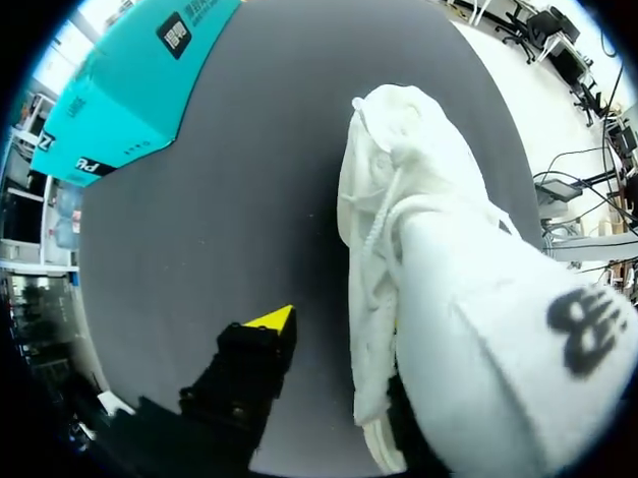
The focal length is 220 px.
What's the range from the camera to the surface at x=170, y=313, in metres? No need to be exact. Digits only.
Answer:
0.17
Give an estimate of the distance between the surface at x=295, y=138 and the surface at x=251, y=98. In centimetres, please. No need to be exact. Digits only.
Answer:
8
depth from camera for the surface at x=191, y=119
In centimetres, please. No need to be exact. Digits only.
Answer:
18
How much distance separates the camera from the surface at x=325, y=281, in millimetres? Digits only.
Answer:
160
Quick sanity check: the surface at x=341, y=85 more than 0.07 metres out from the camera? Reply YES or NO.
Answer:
YES.
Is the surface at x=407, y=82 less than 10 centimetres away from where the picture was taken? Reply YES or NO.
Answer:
NO.
